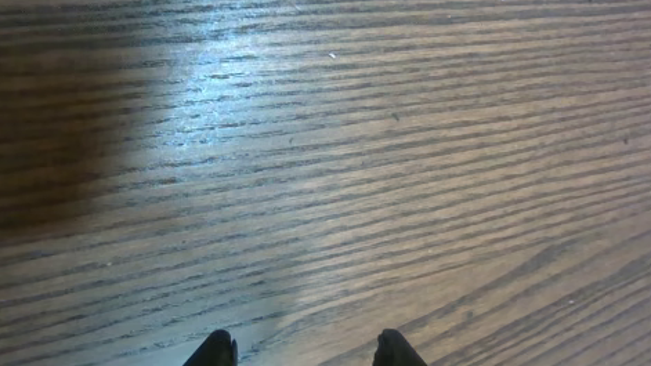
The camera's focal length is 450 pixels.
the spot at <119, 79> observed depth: 10.2 cm
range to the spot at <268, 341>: 13.4 cm
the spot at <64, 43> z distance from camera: 9.6 cm
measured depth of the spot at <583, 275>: 18.7 cm
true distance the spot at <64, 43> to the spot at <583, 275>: 19.9 cm
